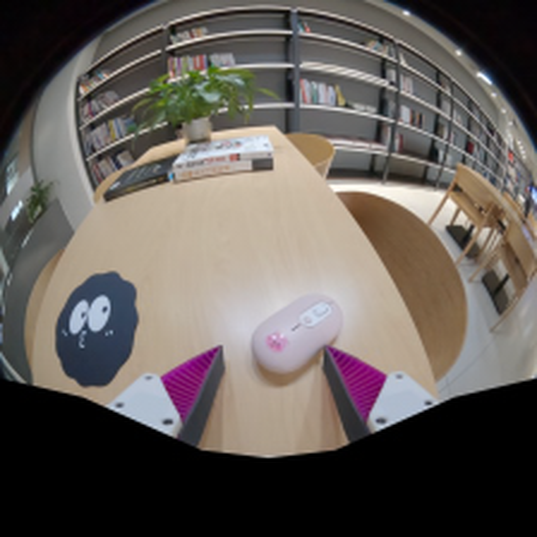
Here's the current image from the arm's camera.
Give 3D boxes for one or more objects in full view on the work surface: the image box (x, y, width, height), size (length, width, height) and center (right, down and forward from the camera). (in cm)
- pink computer mouse: [252, 295, 91, 79]; [9.6, 5.4, 3.9]; [3.0, 6.5, 19.9] cm

